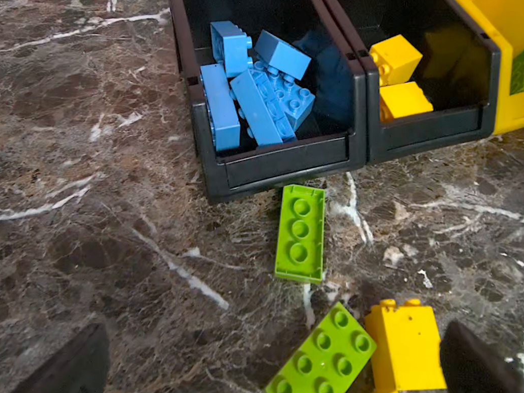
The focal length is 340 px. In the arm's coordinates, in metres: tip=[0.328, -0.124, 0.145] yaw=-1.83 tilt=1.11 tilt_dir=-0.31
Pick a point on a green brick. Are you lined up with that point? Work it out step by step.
Green brick: pixel (315, 377)
Going straight down, the gripper lands at: (242, 383)
Error right in the image ~ 0.040 m
Error up in the image ~ 0.002 m
Image right, in the arm's axes = (cos(yaw), sin(yaw)) = (cos(-1.83), sin(-1.83)) = (-0.256, -0.967)
Image up, in the arm's axes = (-sin(yaw), cos(yaw)) = (0.967, -0.256)
Move = error right * image right + error up * image up = 0.040 * (-0.256, -0.967) + 0.002 * (0.967, -0.256) = (-0.008, -0.039) m
New position = tip + move = (0.328, -0.124) + (-0.008, -0.039) = (0.320, -0.163) m
Distance to move = sqrt((-0.008)**2 + (-0.039)**2) = 0.040 m
Lined up (within 0.02 m)? 0.040 >= 0.02, so no
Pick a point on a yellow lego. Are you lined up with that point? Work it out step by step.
Yellow lego: pixel (403, 328)
Going straight down, the gripper lands at: (242, 383)
Error right in the image ~ 0.090 m
Error up in the image ~ 0.023 m
Image right, in the arm's axes = (cos(yaw), sin(yaw)) = (cos(-1.83), sin(-1.83)) = (-0.256, -0.967)
Image up, in the arm's axes = (-sin(yaw), cos(yaw)) = (0.967, -0.256)
Move = error right * image right + error up * image up = 0.090 * (-0.256, -0.967) + 0.023 * (0.967, -0.256) = (-0.001, -0.093) m
New position = tip + move = (0.328, -0.124) + (-0.001, -0.093) = (0.327, -0.217) m
Distance to move = sqrt((-0.001)**2 + (-0.093)**2) = 0.093 m
Lined up (within 0.02 m)? 0.093 >= 0.02, so no
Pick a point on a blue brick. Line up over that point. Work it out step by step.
Blue brick: pixel (275, 51)
Going straight down, the gripper lands at: (242, 383)
Error right in the image ~ 0.015 m
Error up in the image ~ 0.206 m
Image right, in the arm's axes = (cos(yaw), sin(yaw)) = (cos(-1.83), sin(-1.83)) = (-0.256, -0.967)
Image up, in the arm's axes = (-sin(yaw), cos(yaw)) = (0.967, -0.256)
Move = error right * image right + error up * image up = 0.015 * (-0.256, -0.967) + 0.206 * (0.967, -0.256) = (0.195, -0.067) m
New position = tip + move = (0.328, -0.124) + (0.195, -0.067) = (0.523, -0.191) m
Distance to move = sqrt(0.195**2 + (-0.067)**2) = 0.206 m
Lined up already (within 0.02 m)? 0.206 >= 0.02, so no
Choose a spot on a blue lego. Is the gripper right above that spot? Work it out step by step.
Blue lego: pixel (225, 124)
Going straight down, the gripper lands at: (242, 383)
Error right in the image ~ -0.021 m
Error up in the image ~ 0.151 m
Image right, in the arm's axes = (cos(yaw), sin(yaw)) = (cos(-1.83), sin(-1.83)) = (-0.256, -0.967)
Image up, in the arm's axes = (-sin(yaw), cos(yaw)) = (0.967, -0.256)
Move = error right * image right + error up * image up = -0.021 * (-0.256, -0.967) + 0.151 * (0.967, -0.256) = (0.151, -0.018) m
New position = tip + move = (0.328, -0.124) + (0.151, -0.018) = (0.479, -0.142) m
Distance to move = sqrt(0.151**2 + (-0.018)**2) = 0.152 m
Lined up (within 0.02 m)? 0.152 >= 0.02, so no
